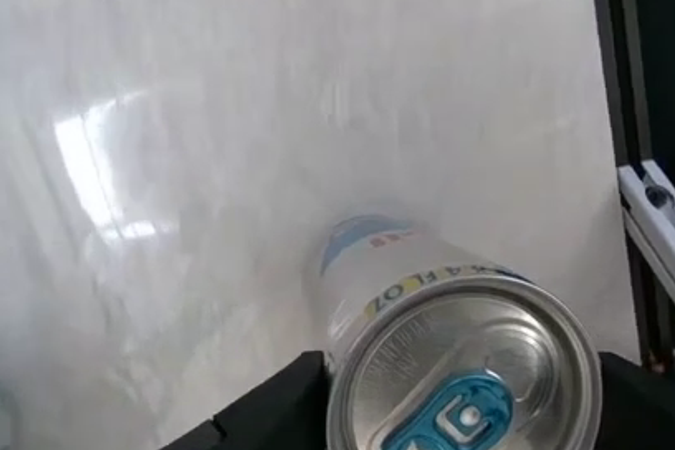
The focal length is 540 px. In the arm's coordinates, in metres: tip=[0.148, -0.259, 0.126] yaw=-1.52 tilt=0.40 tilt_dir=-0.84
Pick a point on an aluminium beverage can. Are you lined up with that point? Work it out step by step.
Aluminium beverage can: pixel (464, 414)
Going straight down, the gripper lands at: (461, 378)
Gap right in the image ≈ -0.004 m
Gap up in the image ≈ -0.004 m
Image right, in the arm's axes = (cos(yaw), sin(yaw)) = (cos(-1.52), sin(-1.52)) = (0.051, -0.999)
Image up, in the arm's axes = (-sin(yaw), cos(yaw)) = (0.999, 0.051)
Move = gap right · image right + gap up · image up = -0.004 · (0.051, -0.999) + (-0.004) · (0.999, 0.051) = (-0.004, 0.004) m
Target = tip + move = (0.148, -0.259) + (-0.004, 0.004) = (0.144, -0.255) m
Distance to move = √((-0.004)² + 0.004²) = 0.006 m
Lined up (within 0.02 m)? 0.006 < 0.02, so yes
